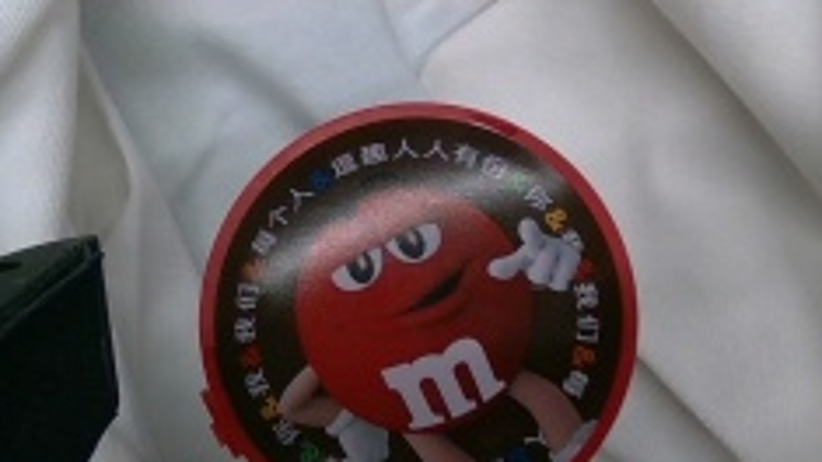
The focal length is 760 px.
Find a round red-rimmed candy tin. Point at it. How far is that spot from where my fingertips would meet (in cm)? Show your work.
Where the fingertips would meet: at (494, 276), depth ≈ 11.2 cm
Round red-rimmed candy tin: at (417, 313), depth ≈ 10.8 cm
Ahead = object depth − fingertip depth = 10.8 − 11.2 = -0.4 cm
Right of the fingertips ≈ -1.1 cm
Down from the fingertips ≈ 0.5 cm
Total distance = √(ahead² + right² + down²) = √((-0.4)² + (-1.1)² + 0.5²) = 1.3 cm
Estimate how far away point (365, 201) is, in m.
0.111
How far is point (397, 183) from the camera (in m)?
0.111
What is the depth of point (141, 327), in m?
0.172
